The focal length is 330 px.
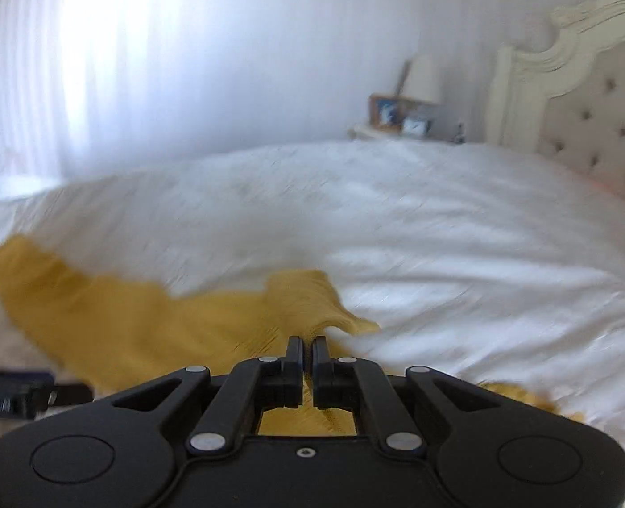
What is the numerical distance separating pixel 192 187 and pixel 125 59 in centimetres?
93.9

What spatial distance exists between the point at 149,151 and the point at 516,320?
1.377 m

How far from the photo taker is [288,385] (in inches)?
3.67

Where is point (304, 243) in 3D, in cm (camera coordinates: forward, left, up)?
(42.2, 1.1, 1.4)

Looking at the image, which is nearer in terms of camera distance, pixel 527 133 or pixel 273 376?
pixel 273 376

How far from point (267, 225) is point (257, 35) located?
115.1 centimetres

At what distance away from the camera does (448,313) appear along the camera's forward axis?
0.334 meters

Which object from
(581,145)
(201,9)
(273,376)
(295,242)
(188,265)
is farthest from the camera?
(201,9)

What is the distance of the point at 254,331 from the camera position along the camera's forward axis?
0.300 meters

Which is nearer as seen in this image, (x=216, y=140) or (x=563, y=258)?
(x=563, y=258)

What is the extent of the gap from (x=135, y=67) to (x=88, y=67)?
0.199 meters

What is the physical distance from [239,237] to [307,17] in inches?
51.33

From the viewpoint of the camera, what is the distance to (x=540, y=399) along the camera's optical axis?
0.246m

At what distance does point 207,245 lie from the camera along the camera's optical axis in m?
0.407

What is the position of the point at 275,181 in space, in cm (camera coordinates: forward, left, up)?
(57.2, 6.5, 12.8)

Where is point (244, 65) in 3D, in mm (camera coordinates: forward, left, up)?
(1227, 284, 796)

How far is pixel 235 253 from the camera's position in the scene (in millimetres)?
395

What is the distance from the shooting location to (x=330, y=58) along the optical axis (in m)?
1.379

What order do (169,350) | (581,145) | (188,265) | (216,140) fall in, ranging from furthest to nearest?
1. (216,140)
2. (581,145)
3. (188,265)
4. (169,350)

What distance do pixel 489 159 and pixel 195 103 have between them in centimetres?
111.6

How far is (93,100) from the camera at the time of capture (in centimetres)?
99.7

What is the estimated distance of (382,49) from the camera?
4.762 ft

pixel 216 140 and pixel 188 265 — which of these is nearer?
pixel 188 265
